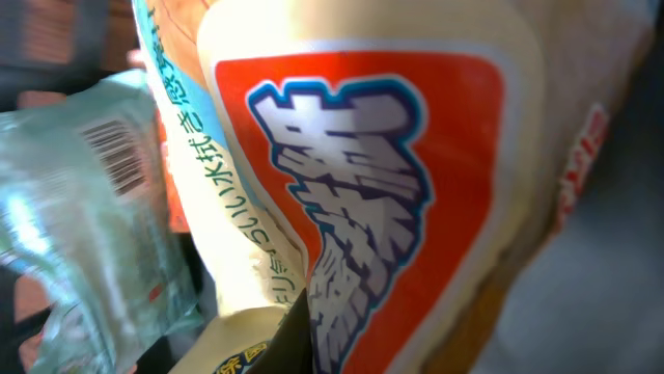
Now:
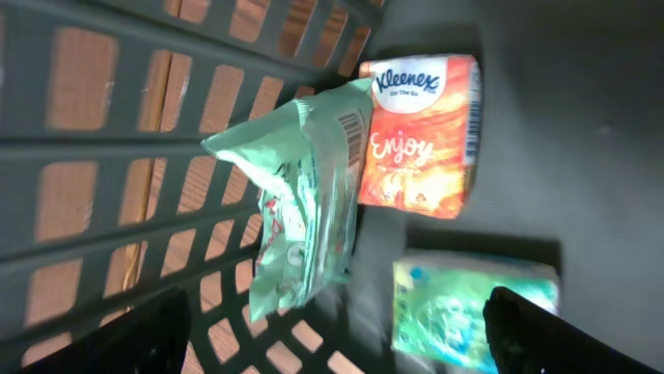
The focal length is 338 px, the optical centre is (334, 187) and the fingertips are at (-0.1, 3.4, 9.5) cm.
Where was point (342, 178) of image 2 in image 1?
[111, 211]
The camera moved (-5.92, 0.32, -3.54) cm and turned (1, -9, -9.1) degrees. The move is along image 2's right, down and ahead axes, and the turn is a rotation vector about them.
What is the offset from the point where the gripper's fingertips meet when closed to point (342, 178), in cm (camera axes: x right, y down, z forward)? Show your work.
Same point in image 1: (111, 211)
Lens distortion: small
Without the rotation = (111, 211) rotated by (-1, 9, 9.1) degrees = (179, 186)
Parallax in x = 179 − 342 = -163 px
Pixels from centre = 179 − 334 = -155 px
Depth = (focal length × move right − pixels from centre × move ahead) / parallax = (338 × (-5.92) − (-155) × (-3.54)) / (-163) = (-2000.96 − 548.7) / (-163) = -2549.66 / (-163) = 15.6 cm
Right of the camera = (x − centre x) × depth / focal length = (342 − 334) × 15.6 / 338 = 0.4 cm
Down from the camera = (y − centre y) × depth / focal length = (178 − 187) × 15.6 / 338 = -0.4 cm
From the fingertips = (right, down, depth) − fingertips = (0.4, -0.4, 15.6) − (-0.1, 3.4, 9.5) = (0.5, -3.8, 6.1) cm
Between the fingers? no
